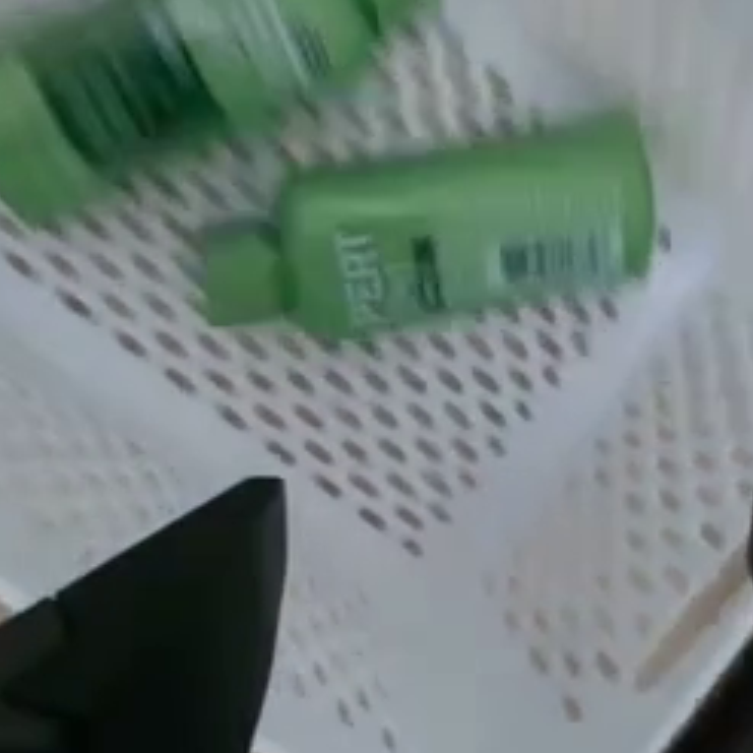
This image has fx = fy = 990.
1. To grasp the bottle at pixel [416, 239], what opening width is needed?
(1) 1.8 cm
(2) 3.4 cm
2
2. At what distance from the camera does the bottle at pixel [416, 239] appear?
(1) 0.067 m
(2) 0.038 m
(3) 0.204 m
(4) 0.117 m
3
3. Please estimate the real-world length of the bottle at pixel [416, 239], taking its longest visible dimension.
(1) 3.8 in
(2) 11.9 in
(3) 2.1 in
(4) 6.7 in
1
